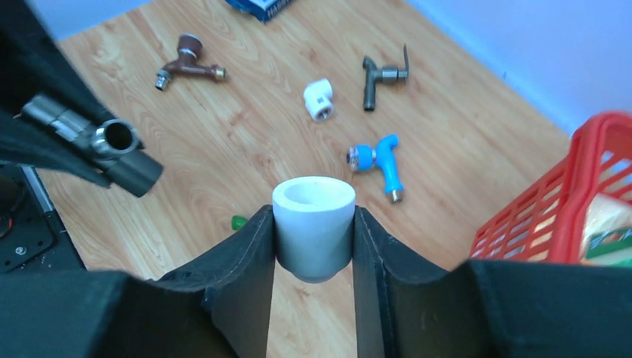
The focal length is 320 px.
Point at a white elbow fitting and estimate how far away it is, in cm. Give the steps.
Location: (319, 91)
Endpoints: (316, 81), (322, 120)
Size in the image = sqrt((322 - 316)^2 + (120 - 81)^2) = 39 px
Real size: about 6.0 cm
Depth = focal length * real size / size in the image = 320 * 6.0 / 39 = 49.2 cm
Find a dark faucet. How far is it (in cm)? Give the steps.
Location: (387, 74)
Endpoints: (366, 78), (406, 77)
Size in the image = sqrt((406 - 366)^2 + (78 - 77)^2) = 40 px
Real size: about 6.8 cm
Depth = focal length * real size / size in the image = 320 * 6.8 / 40 = 54.4 cm
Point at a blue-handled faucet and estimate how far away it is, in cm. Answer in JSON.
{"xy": [365, 156], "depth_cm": 45.7}
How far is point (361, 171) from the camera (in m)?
0.47
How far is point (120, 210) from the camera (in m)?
0.45
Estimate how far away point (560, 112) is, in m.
0.55
